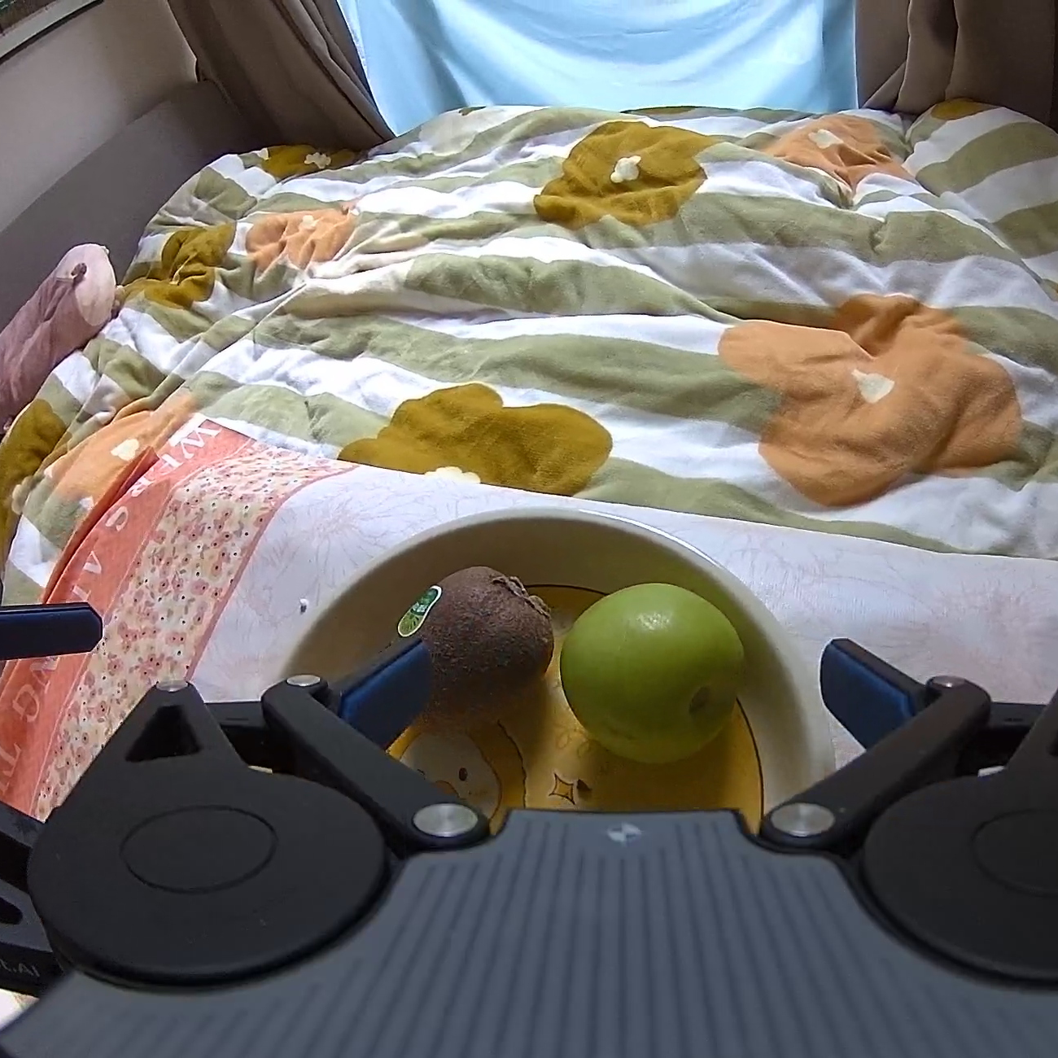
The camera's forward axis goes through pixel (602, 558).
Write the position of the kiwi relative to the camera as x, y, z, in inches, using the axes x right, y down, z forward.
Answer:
(-1.6, 1.6, 7.0)
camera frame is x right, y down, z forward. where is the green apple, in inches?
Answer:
(0.3, 1.7, 6.3)
